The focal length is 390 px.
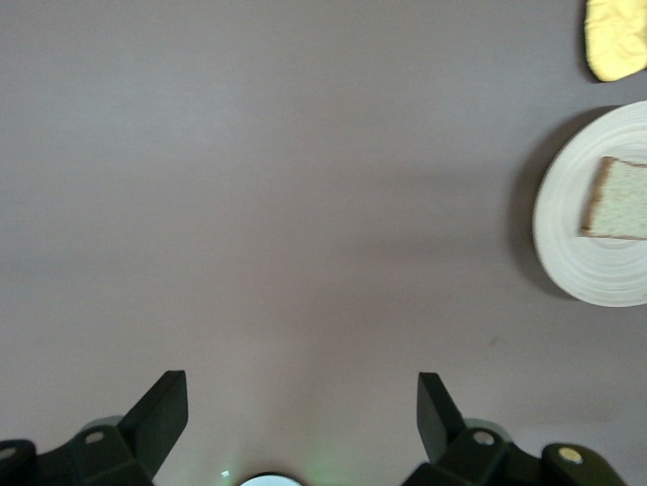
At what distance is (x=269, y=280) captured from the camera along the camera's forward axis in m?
0.595

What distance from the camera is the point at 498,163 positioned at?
1.871 feet

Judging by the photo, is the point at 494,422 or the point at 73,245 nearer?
the point at 73,245

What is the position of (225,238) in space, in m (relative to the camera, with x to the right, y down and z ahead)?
(-0.147, -0.013, 0.573)

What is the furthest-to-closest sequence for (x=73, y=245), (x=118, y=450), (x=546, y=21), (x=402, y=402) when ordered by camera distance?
(x=402, y=402) → (x=73, y=245) → (x=546, y=21) → (x=118, y=450)

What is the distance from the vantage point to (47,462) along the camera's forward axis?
10.3 centimetres

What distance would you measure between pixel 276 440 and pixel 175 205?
16.96 inches

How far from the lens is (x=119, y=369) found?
621 mm

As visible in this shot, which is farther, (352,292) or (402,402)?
(402,402)

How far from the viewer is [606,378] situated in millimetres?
680

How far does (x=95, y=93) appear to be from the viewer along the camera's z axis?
0.513 m

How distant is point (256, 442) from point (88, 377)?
295 millimetres

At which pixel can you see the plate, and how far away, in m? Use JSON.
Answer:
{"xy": [595, 262], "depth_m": 0.599}

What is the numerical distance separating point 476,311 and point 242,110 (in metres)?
0.469

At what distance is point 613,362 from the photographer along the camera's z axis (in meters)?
0.673

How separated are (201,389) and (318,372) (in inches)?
7.63

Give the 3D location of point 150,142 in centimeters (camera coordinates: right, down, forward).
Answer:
(-24.1, -14.3, 53.3)

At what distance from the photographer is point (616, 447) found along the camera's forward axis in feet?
2.360
